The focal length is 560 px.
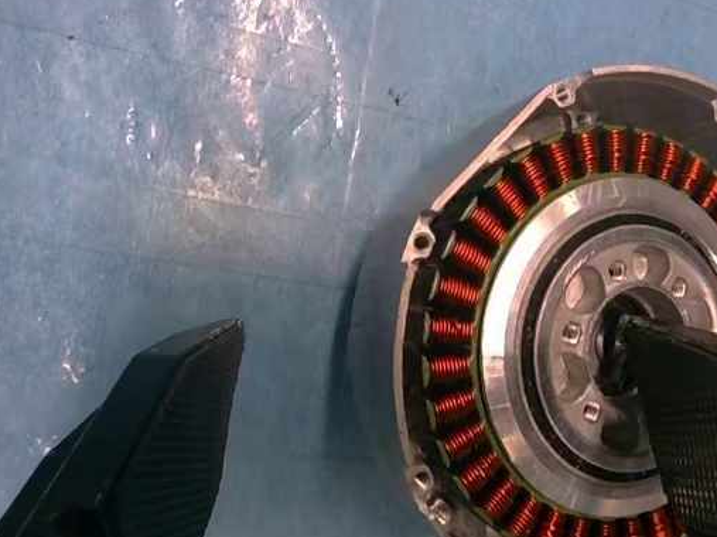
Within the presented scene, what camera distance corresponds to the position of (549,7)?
0.143 meters

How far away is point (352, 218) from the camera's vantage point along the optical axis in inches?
4.95

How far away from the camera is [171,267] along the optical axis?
115 millimetres

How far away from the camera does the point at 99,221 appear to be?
0.366 ft

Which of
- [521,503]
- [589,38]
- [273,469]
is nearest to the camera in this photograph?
[521,503]

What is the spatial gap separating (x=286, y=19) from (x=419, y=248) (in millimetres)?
61

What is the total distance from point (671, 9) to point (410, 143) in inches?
3.57

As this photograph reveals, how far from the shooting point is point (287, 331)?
0.398ft

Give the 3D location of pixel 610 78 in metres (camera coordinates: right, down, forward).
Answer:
(0.048, -0.036, 0.104)

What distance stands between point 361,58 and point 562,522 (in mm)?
106

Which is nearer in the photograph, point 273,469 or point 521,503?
point 521,503

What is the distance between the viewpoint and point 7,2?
10.7 centimetres

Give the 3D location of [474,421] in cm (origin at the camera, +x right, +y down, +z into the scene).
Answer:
(2.1, 2.7, 9.8)

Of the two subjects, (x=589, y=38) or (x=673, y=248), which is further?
(x=589, y=38)

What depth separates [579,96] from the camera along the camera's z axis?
0.107 m

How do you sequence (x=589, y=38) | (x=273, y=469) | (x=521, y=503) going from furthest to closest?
(x=589, y=38)
(x=273, y=469)
(x=521, y=503)

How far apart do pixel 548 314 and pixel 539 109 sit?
0.037 m

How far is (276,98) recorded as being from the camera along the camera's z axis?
0.122 m

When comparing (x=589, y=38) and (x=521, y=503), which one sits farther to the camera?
(x=589, y=38)

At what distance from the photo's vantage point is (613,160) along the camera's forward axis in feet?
0.336

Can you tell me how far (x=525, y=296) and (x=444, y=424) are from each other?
27 mm

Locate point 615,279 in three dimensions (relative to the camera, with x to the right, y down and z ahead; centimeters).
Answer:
(4.9, 0.2, 10.4)

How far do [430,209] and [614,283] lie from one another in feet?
0.123
